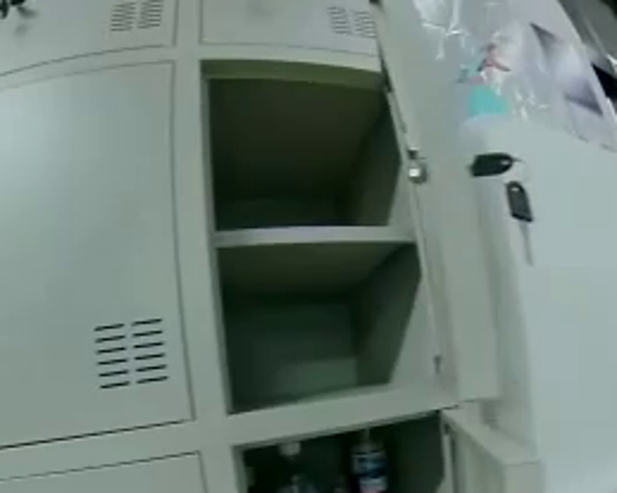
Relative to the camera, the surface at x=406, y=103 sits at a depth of 51 cm.
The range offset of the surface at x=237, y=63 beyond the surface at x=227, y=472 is 19 cm.
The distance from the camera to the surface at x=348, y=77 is 52 cm.
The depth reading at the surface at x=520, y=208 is 22 cm.
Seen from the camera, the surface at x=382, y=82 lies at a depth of 54 cm.
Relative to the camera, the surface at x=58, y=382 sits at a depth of 29 cm.
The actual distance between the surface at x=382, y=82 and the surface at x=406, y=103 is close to 6 cm.
